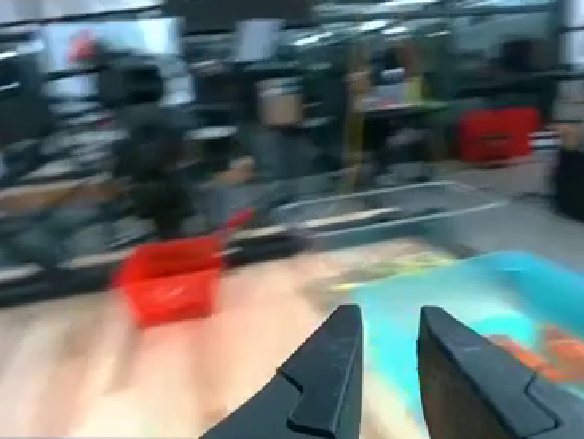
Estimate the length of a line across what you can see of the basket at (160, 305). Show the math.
Actual size ≈ 10.6 cm
Opposite edges: (119, 289), (218, 275)
Size in the image = √((218 − 119)² + (289 − 275)²) = 100 px
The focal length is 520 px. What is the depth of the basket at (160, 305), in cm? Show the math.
Depth = focal length × actual size / size in the image = 520 × 10.6 / 100 = 55.1 cm
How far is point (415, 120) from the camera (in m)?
5.039
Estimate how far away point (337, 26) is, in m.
4.699
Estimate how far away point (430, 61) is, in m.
5.101
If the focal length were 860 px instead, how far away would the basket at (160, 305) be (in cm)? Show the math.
Depth = focal length × actual size / size in the image = 860 × 10.6 / 100 = 91.2 cm
